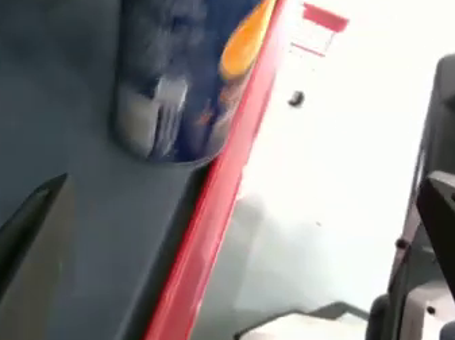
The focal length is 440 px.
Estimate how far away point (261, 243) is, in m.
1.28
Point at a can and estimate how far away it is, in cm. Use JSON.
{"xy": [197, 3], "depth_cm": 15.7}
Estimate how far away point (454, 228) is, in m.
0.11
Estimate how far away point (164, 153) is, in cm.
22.4
